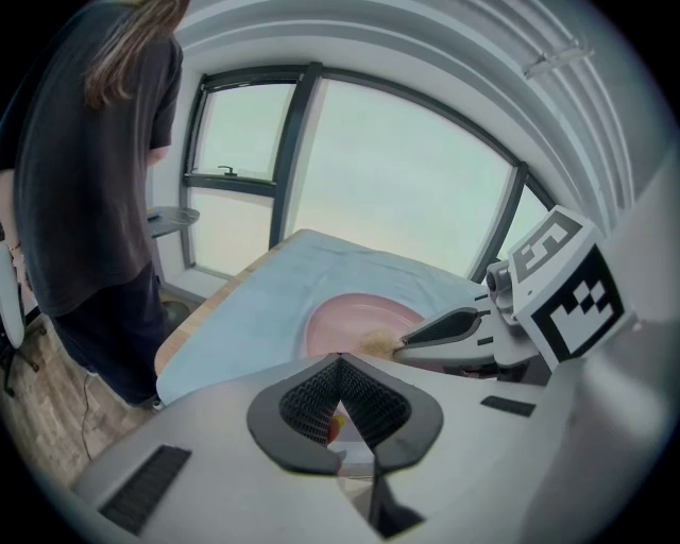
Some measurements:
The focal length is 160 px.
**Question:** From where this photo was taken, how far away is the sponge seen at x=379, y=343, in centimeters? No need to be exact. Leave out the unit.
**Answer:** 16

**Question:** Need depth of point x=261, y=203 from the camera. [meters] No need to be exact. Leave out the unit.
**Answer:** 0.99

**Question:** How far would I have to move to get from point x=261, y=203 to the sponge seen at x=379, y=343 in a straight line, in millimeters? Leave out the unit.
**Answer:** 1147

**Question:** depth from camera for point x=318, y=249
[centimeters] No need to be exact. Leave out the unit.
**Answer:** 57

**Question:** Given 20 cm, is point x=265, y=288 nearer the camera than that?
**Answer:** nope

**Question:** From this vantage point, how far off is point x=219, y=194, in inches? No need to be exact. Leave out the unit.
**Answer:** 38

